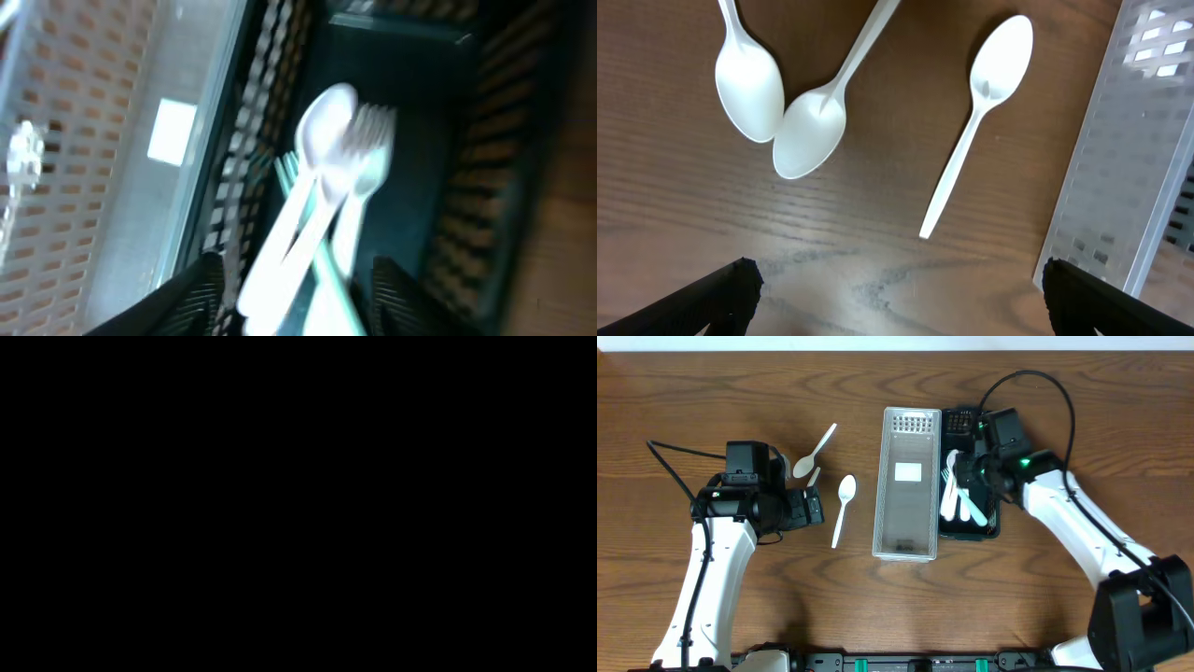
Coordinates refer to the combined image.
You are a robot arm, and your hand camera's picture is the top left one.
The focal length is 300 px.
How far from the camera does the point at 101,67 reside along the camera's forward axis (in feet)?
0.647

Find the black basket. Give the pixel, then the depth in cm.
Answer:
(447,140), 18.3 cm

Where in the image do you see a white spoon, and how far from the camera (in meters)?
[320,131], 0.189 meters

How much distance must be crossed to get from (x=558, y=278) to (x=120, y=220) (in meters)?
0.294

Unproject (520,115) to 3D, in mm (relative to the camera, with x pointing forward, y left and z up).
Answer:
(124, -93, 21)

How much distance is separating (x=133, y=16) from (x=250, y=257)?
186mm

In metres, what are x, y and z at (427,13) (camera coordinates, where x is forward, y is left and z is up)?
(0.179, -0.079, 0.091)

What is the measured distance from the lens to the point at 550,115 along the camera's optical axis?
0.106 meters

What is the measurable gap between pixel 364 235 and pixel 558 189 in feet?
0.378

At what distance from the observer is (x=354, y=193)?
0.188m

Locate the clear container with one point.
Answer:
[111,140]

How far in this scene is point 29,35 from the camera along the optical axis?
15.9 cm

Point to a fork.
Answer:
[370,140]

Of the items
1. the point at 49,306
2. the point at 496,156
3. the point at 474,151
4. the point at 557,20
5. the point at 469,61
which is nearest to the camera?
the point at 557,20

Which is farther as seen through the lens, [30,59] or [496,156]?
[30,59]

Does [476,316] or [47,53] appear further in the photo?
[47,53]

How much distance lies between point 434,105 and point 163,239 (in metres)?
0.210

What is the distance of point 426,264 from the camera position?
177mm

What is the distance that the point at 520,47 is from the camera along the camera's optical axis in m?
0.135

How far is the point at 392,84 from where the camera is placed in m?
0.193

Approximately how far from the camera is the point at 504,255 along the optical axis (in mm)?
110
